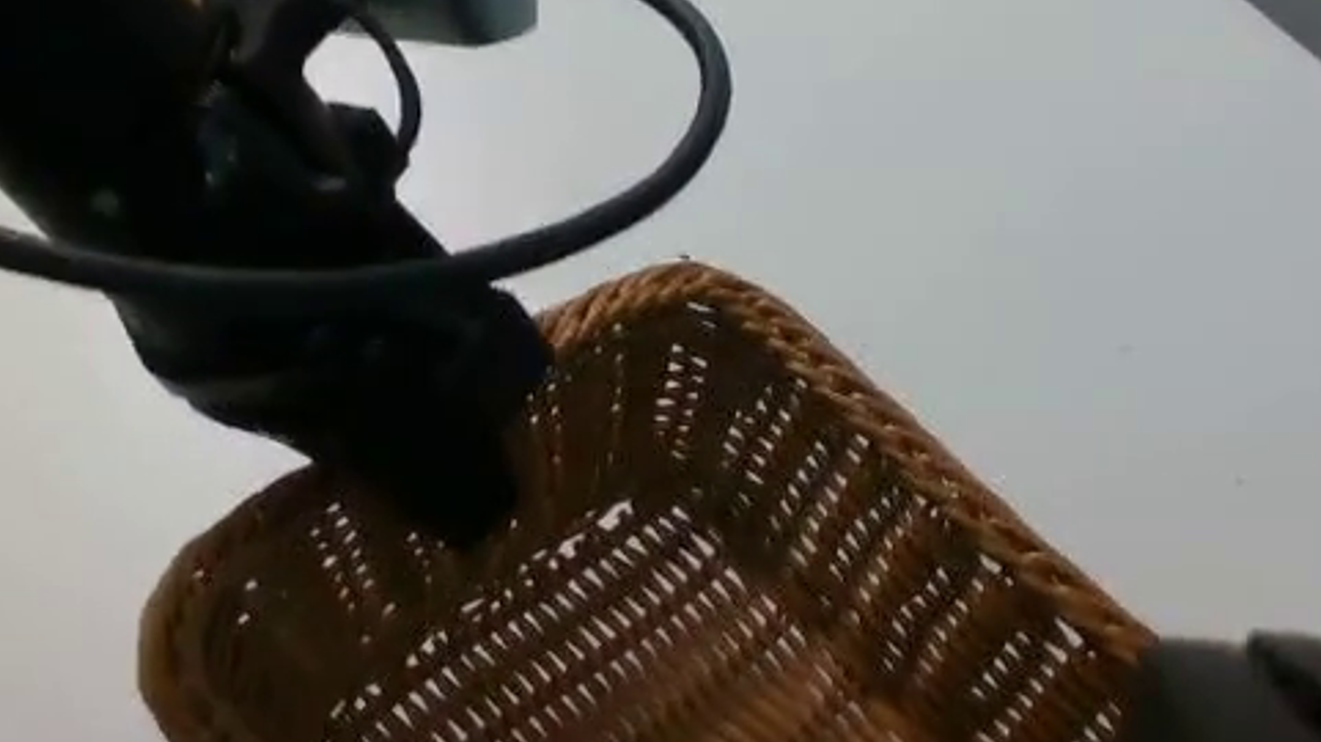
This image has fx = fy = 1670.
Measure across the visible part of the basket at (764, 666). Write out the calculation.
Real span: about 23.6 cm
Opposite edges: (157, 589), (1097, 589)
Apparent span = 1097 - 157 = 940 px
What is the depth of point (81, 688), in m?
0.47
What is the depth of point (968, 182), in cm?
60.5
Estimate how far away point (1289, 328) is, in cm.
56.8
